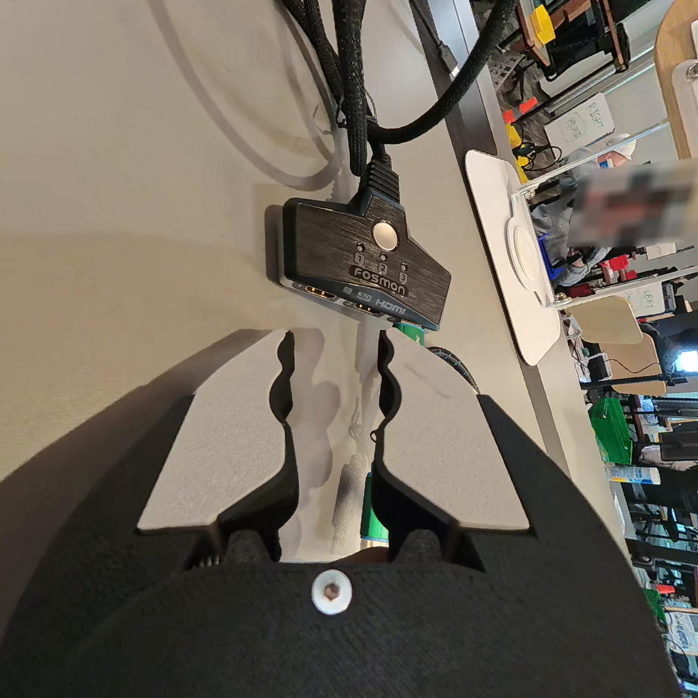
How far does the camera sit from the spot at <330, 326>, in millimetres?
Close to 175 millimetres.

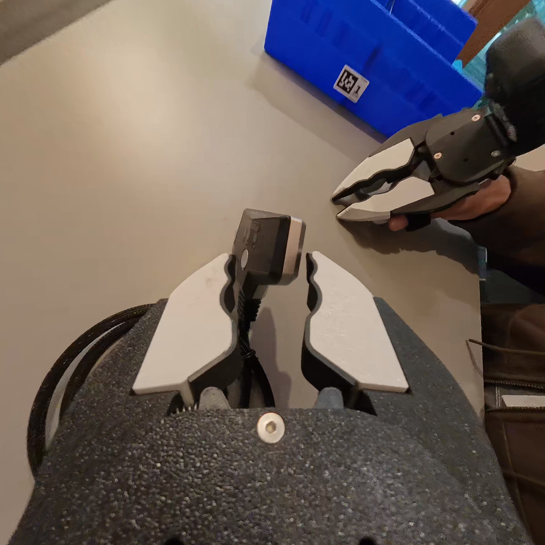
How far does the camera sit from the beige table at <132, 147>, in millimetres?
Close to 210 millimetres.

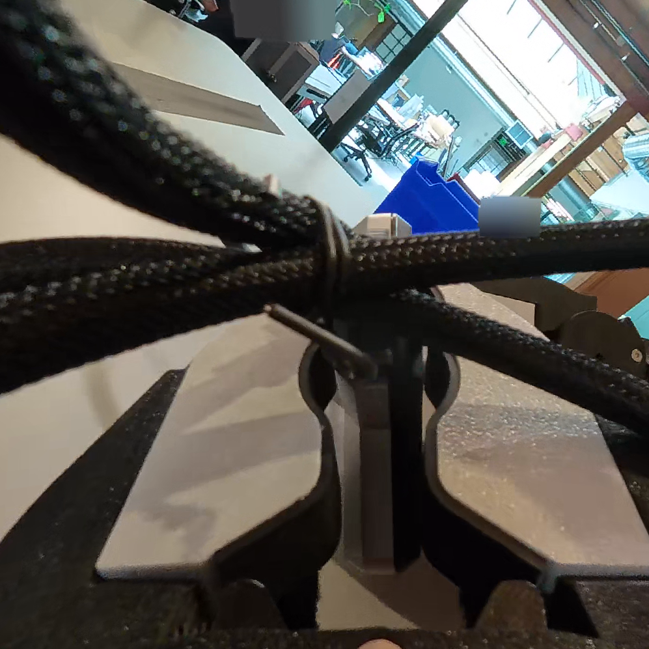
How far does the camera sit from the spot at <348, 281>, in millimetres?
Close to 74 millimetres.

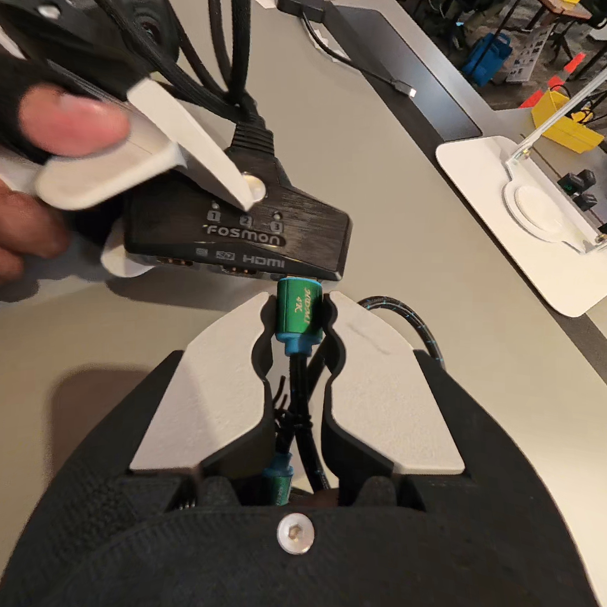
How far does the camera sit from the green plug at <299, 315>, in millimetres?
Close to 124 millimetres.

